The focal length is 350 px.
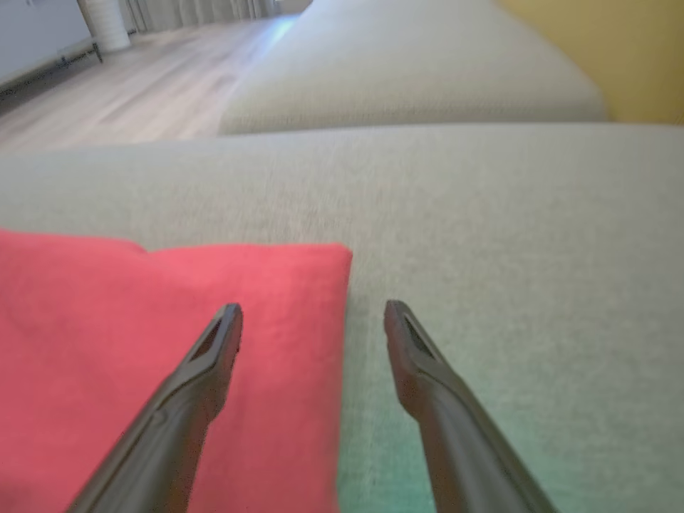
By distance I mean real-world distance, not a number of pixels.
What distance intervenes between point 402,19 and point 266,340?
80.5cm

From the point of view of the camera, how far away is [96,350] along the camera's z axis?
112 mm

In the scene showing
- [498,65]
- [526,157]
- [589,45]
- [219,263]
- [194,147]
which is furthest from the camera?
[589,45]

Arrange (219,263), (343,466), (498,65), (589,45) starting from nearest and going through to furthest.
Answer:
(343,466) → (219,263) → (498,65) → (589,45)

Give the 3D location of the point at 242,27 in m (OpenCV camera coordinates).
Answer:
(-0.800, -1.838, 2.875)

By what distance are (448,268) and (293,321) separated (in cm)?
9.3

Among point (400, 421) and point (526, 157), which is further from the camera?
point (526, 157)

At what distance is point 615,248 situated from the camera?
194mm

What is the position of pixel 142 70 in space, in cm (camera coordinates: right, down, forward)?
(-124.3, -116.8, 215.5)

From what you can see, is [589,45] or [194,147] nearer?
[194,147]

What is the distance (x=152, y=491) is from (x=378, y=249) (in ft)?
0.520

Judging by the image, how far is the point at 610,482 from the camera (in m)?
0.116

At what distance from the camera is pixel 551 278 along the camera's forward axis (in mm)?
179

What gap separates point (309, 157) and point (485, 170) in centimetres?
13.0

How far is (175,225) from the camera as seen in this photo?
0.729 feet

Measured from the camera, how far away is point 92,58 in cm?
260.3

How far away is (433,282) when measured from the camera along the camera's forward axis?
0.178 meters

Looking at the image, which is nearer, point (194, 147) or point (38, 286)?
point (38, 286)

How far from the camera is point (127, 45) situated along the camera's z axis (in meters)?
2.716

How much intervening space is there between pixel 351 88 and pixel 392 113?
0.073m

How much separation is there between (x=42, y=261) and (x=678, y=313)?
0.899 feet

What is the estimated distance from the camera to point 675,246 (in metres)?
0.195

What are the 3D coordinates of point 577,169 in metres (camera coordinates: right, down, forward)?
(0.161, -0.059, 0.259)
